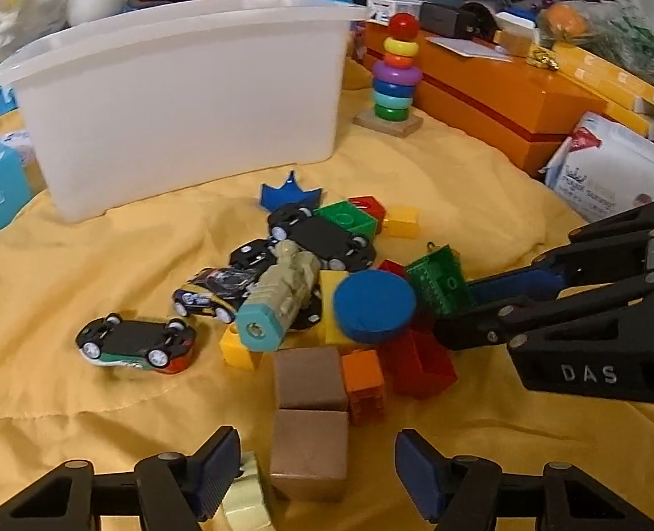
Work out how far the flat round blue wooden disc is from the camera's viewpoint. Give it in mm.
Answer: 195 millimetres
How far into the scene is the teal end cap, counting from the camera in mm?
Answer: 180 millimetres
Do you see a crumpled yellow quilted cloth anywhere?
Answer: Yes
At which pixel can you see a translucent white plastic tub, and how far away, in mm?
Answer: (x=179, y=108), 282 millimetres
